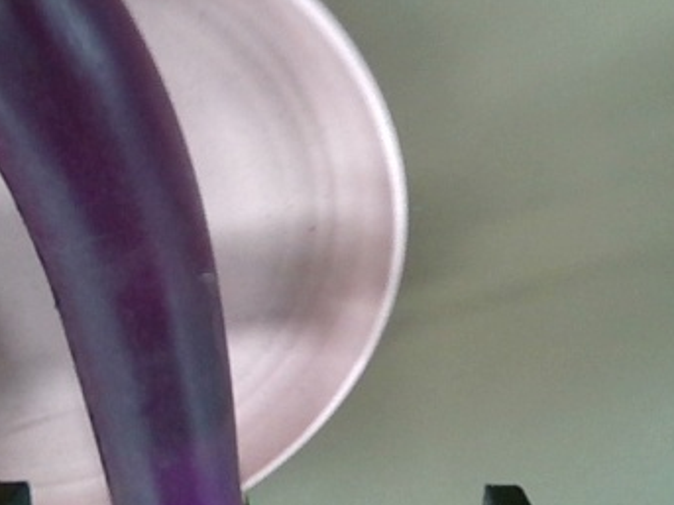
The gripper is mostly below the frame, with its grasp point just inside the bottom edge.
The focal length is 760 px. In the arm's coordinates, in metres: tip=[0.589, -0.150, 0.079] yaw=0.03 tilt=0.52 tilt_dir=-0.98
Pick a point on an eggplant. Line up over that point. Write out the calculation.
Eggplant: pixel (42, 48)
Where the gripper would land: (236, 424)
Gap right in the image ≈ -0.027 m
Gap up in the image ≈ 0.096 m
Image right, in the arm's axes = (cos(yaw), sin(yaw)) = (cos(0.03), sin(0.03)) = (1.000, 0.030)
Image up, in the arm's axes = (-sin(yaw), cos(yaw)) = (-0.030, 1.000)
Move = gap right * image right + gap up * image up = -0.027 * (1.000, 0.030) + 0.096 * (-0.030, 1.000) = (-0.030, 0.095) m
New position = tip + move = (0.589, -0.150) + (-0.030, 0.095) = (0.559, -0.055) m
Distance to move = sqrt((-0.030)^2 + 0.095^2) = 0.100 m
Lined up before moving (within 0.02 m)? 0.100 >= 0.02, so no
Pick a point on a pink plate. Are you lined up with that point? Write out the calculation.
Pink plate: pixel (274, 91)
Where the gripper would land: (236, 424)
Gap right in the image ≈ 0.027 m
Gap up in the image ≈ 0.062 m
Image right, in the arm's axes = (cos(yaw), sin(yaw)) = (cos(0.03), sin(0.03)) = (1.000, 0.030)
Image up, in the arm's axes = (-sin(yaw), cos(yaw)) = (-0.030, 1.000)
Move = gap right * image right + gap up * image up = 0.027 * (1.000, 0.030) + 0.062 * (-0.030, 1.000) = (0.025, 0.063) m
New position = tip + move = (0.589, -0.150) + (0.025, 0.063) = (0.614, -0.087) m
Distance to move = sqrt(0.025^2 + 0.063^2) = 0.068 m
Lined up (within 0.02 m)? 0.068 >= 0.02, so no
